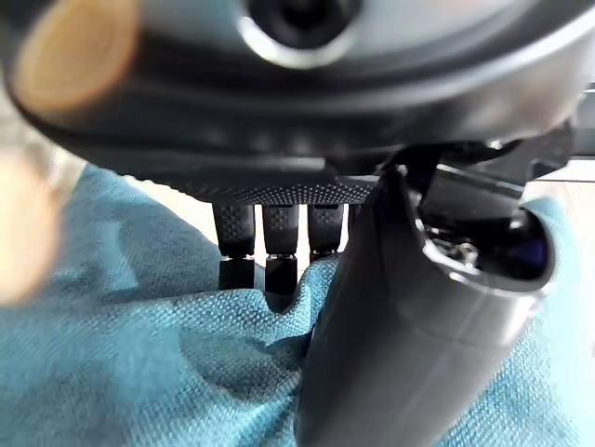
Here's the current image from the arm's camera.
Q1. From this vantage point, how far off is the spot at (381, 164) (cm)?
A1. ~6.6 centimetres

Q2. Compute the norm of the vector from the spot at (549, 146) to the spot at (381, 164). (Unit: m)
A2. ~0.039 metres

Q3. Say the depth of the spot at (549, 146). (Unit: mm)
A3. ~65 millimetres

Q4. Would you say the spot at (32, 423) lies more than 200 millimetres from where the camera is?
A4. No

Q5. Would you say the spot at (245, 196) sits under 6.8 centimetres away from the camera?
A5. No

